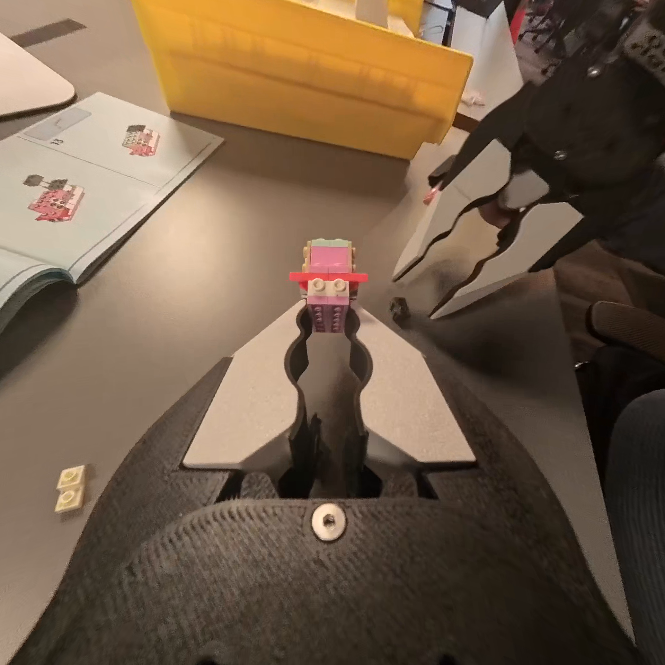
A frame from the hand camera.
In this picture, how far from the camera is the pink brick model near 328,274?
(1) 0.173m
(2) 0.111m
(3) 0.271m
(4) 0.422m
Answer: 2
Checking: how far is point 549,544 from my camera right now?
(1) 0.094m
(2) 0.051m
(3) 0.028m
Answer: 2
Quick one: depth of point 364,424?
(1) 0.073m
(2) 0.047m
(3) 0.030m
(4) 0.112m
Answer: 1
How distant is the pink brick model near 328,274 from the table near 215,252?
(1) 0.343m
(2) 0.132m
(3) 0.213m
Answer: 2
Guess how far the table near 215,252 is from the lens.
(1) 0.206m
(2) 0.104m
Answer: 1
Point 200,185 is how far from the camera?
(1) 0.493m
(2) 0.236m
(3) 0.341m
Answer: 2
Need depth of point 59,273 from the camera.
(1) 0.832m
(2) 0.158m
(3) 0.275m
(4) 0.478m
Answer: 2
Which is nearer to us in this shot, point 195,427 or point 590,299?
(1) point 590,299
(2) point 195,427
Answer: 2
